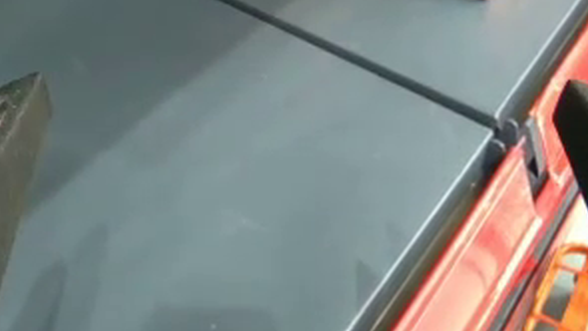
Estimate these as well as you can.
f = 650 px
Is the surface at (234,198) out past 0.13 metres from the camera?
Yes
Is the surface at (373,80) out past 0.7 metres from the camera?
No
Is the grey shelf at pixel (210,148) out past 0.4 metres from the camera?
No
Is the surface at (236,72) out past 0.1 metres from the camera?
Yes
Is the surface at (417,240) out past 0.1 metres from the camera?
Yes
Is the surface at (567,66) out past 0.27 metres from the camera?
Yes
